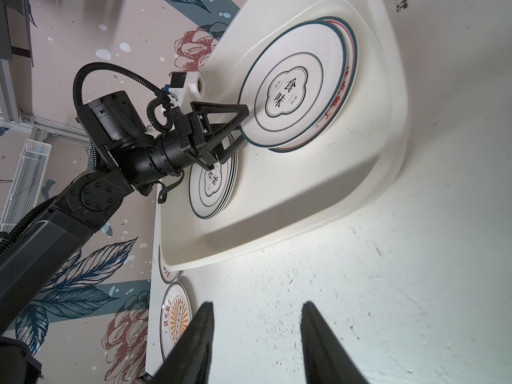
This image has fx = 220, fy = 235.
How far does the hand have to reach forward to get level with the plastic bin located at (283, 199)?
217mm
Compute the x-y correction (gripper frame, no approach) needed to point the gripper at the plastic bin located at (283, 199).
right by 42mm; down by 70mm
